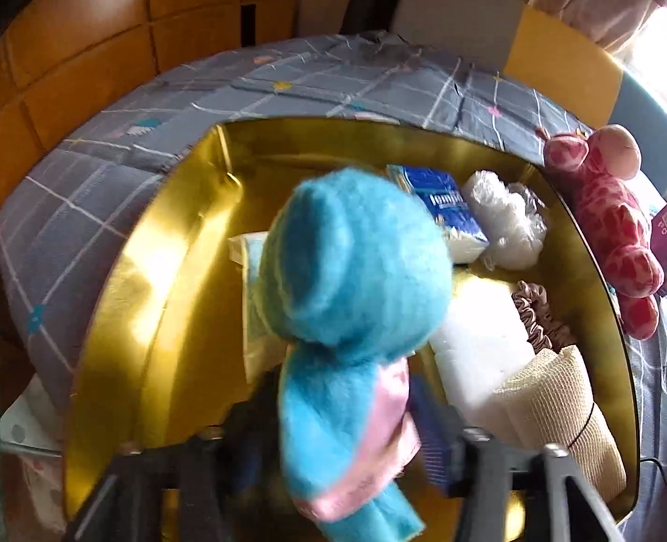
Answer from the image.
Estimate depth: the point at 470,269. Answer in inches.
6.8in.
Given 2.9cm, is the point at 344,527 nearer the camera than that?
No.
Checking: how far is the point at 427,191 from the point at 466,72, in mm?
596mm.
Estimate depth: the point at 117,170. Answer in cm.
23.7cm.
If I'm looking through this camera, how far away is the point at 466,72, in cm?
50.3cm.
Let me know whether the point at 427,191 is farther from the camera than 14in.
No.
